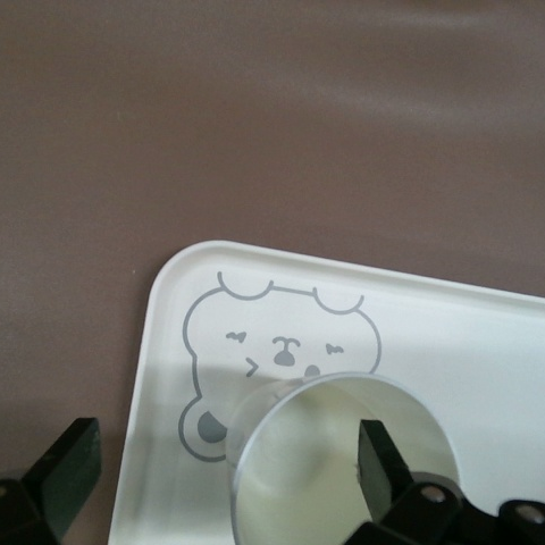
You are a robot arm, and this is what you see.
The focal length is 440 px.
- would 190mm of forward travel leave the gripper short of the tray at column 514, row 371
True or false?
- False.
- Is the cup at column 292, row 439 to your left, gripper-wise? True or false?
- False.
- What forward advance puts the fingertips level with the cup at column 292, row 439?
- Around 4.7cm.
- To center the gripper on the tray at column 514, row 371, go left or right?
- Right.
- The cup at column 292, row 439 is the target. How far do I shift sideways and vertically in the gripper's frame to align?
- Right 2.7cm, down 2.1cm.
